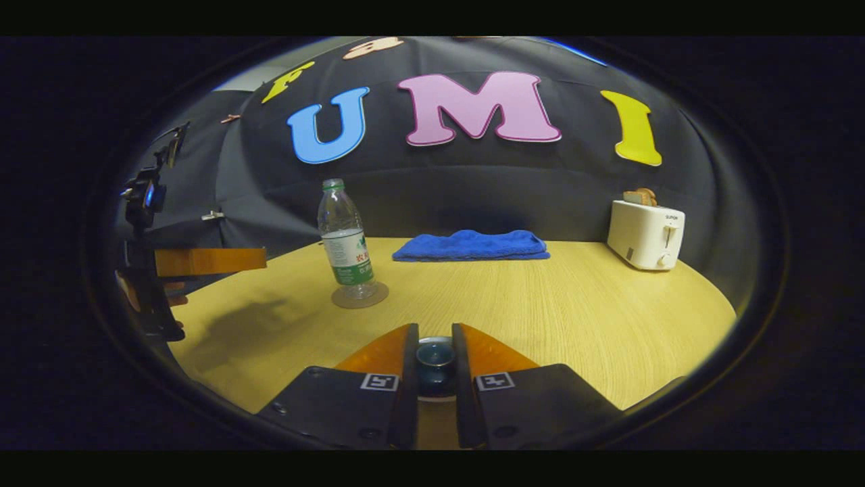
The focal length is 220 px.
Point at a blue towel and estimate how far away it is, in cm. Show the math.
Position in the image: (470, 245)
Edges: (402, 246), (544, 243)
Apparent span = √((544 − 402)² + (246 − 243)²) = 142 px
Real span ≈ 34.7 cm
Distance from the camera = focal length × real span / apparent span = 220 × 34.7 / 142 = 53.8 cm
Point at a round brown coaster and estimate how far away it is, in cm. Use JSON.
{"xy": [343, 302], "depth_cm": 31.9}
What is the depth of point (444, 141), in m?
0.470
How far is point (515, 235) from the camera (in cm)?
53.6
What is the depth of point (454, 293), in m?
0.332
